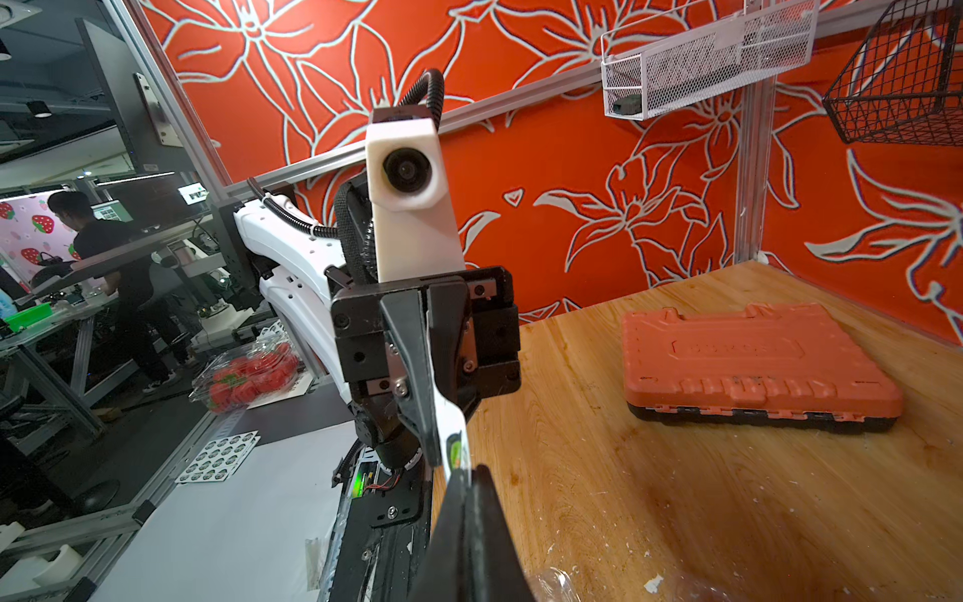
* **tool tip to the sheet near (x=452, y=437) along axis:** 13 millimeters
